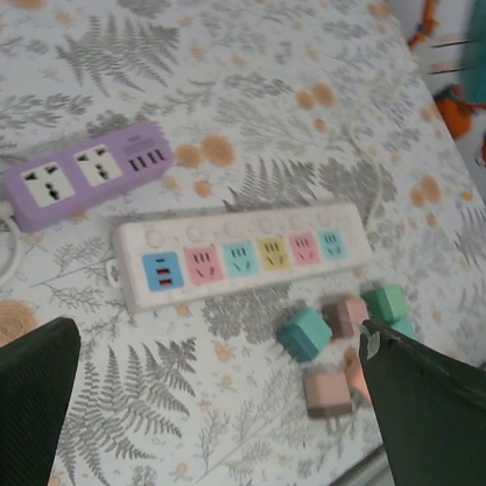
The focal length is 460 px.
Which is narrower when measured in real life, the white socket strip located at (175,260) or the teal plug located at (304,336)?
The teal plug.
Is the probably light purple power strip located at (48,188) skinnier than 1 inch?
No.
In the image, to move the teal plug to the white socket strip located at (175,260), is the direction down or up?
Up.
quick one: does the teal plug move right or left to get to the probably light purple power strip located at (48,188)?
Left.
